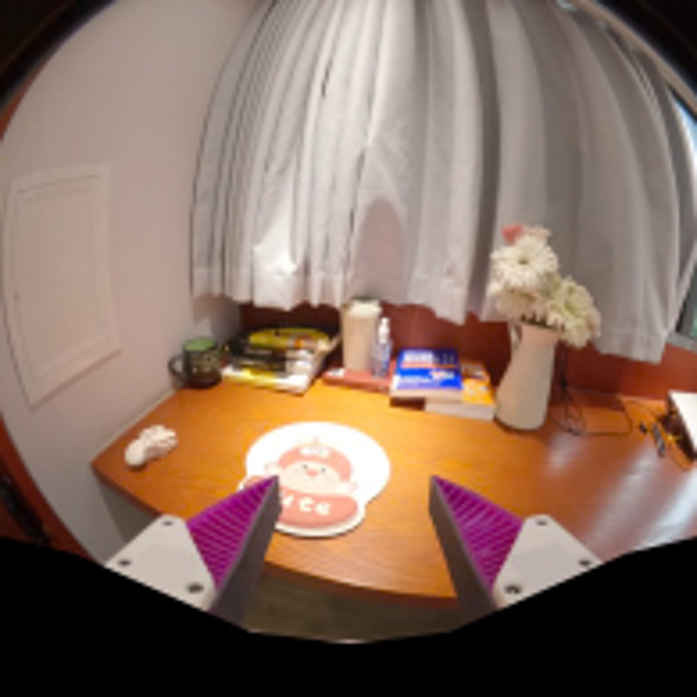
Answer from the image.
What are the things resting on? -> A wooden desk
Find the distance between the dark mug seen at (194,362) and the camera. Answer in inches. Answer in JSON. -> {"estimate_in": 24.8}
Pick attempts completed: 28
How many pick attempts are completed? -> 28 attempts
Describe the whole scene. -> A wooden desk stands in a corner beneath pale grey curtains, with a dark mug, books, a small bottle and a white vase of flowers along the back. A white and pink mat with a cartoon face lies near the front, with a small white object to its left. Two gripper fingers with purple ridges reach in from the bottom.
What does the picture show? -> A gripper with purple-ridged fingers faces a wooden desk holding a cartoon mat, books, a mug and a vase of flowers.
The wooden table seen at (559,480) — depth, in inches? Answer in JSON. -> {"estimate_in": 16.2}
